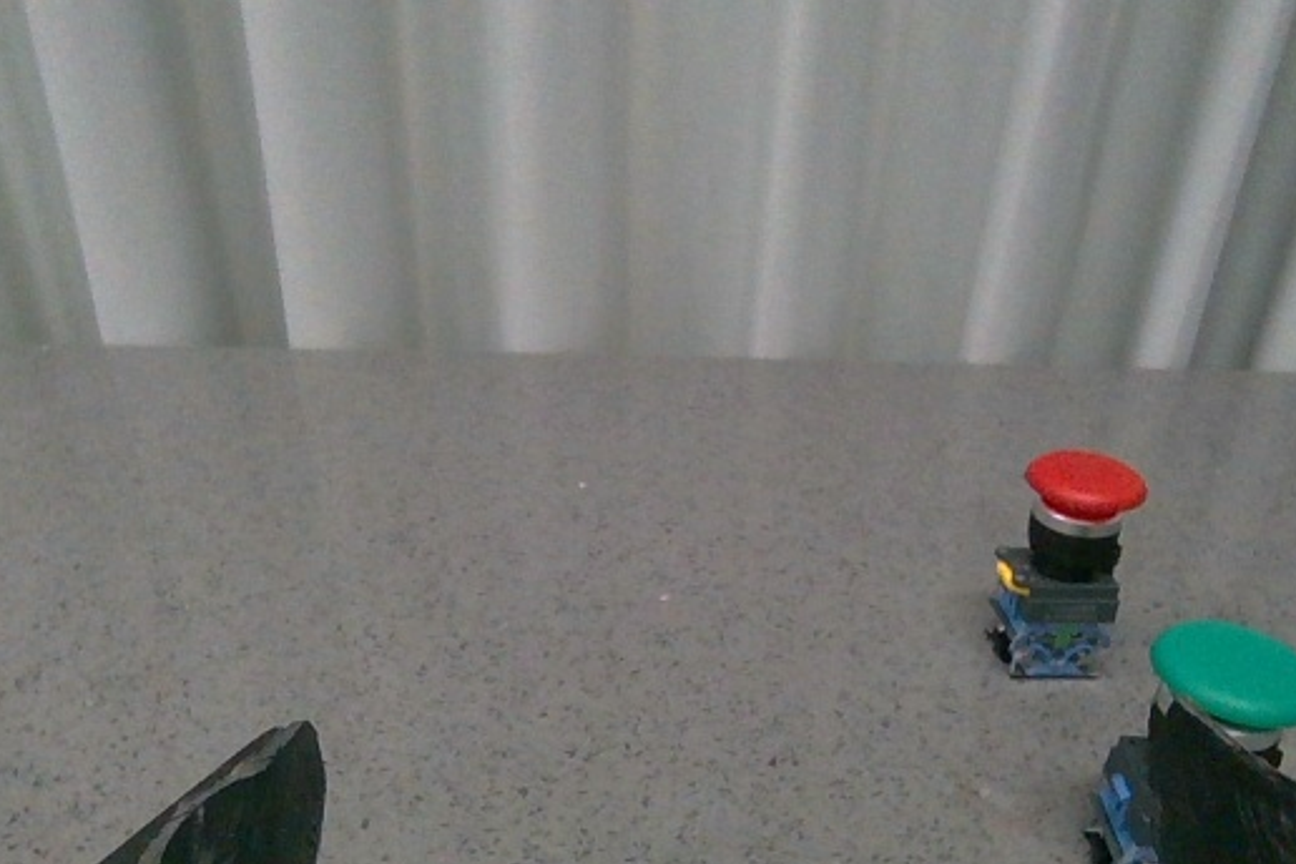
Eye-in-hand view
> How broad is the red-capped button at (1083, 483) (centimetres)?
Probably around 3.7 cm.
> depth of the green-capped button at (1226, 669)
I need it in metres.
Estimated at 0.243 m.
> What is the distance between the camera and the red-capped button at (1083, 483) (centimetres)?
Roughly 33.0 cm from the viewpoint.
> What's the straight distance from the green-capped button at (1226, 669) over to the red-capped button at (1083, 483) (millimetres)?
That's roughly 101 mm.
